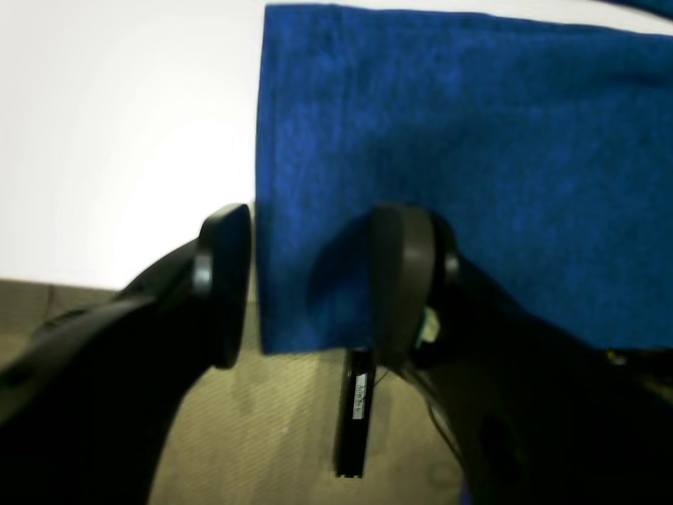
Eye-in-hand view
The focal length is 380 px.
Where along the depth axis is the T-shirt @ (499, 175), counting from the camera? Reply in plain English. In camera coordinates, the T-shirt @ (499, 175) has a depth of 12.9 centimetres.
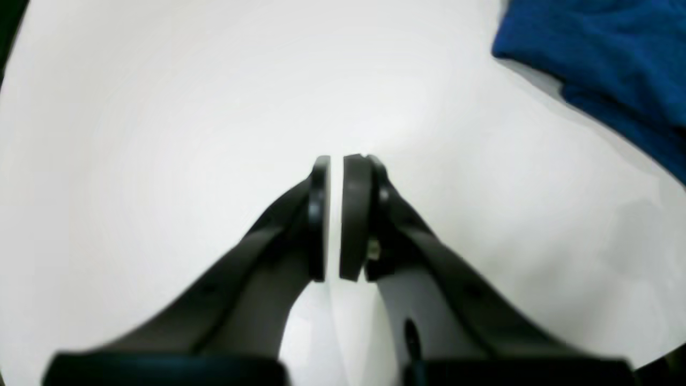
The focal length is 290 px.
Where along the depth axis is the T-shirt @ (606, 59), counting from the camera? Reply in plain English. In camera coordinates, the T-shirt @ (606, 59) has a depth of 18.2 centimetres.
